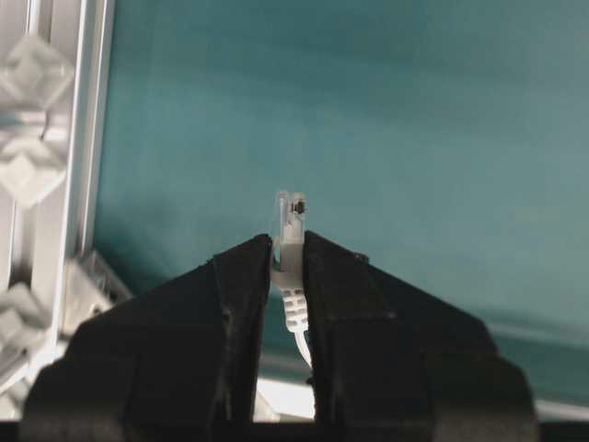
**Question:** How far into the scene is the surface at (212, 305), counting from the camera?
**Answer:** 10.8cm

**Question:** In this picture, how far from the camera is the small pale translucent plug @ (290, 215)?
**Answer:** 14.0cm

**Question:** Find out if the surface at (255, 108) is farther than 36cm from the camera
**Answer:** No

**Question:** I want to know how far the surface at (388, 57) is from the camera.
**Answer:** 22.5cm

**Question:** I'd like the distance from the camera to the surface at (585, 31).
**Answer:** 22.0cm

**Question:** How long would a straight line from the surface at (388, 57) to the small pale translucent plug @ (290, 215) be?
**Answer:** 11.2cm

**Question:** Range to the surface at (160, 238)?
**Answer:** 24.1cm

**Question:** Give the depth of the surface at (193, 193) relative to the camera.
**Answer:** 23.8cm

